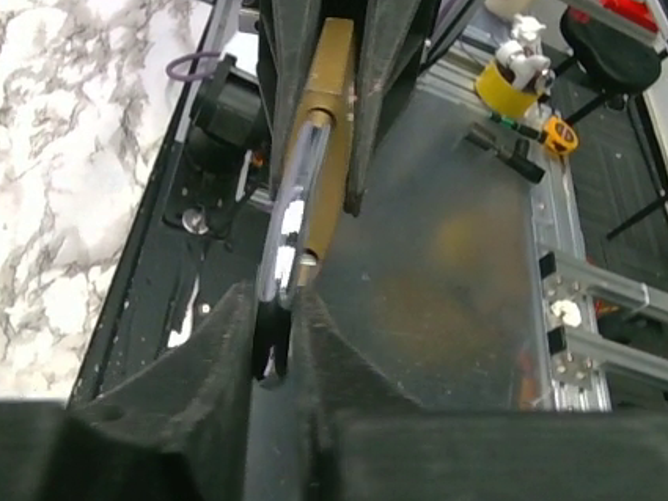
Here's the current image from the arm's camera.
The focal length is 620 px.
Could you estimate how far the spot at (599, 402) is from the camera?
77.3 cm

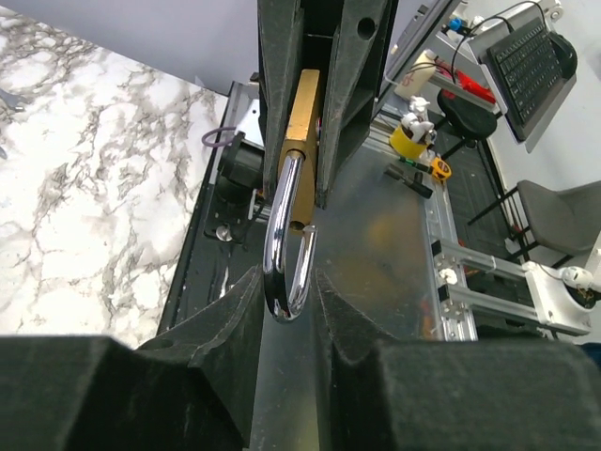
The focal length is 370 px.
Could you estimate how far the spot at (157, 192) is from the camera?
61.7 cm

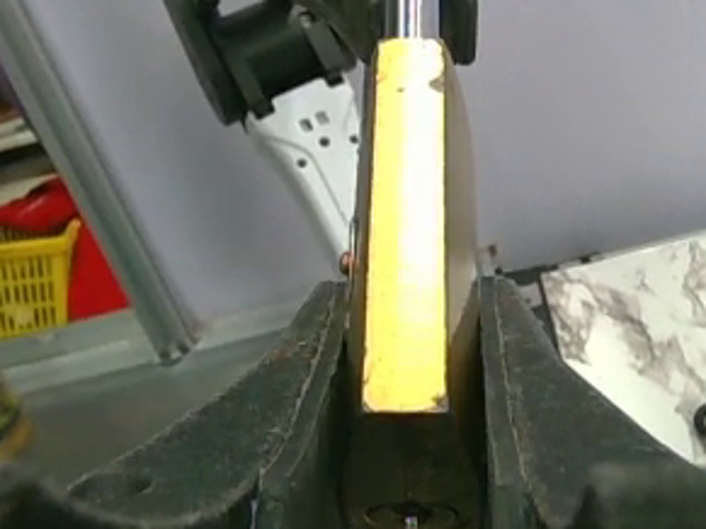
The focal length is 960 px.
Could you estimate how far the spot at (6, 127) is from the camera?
226.6 cm

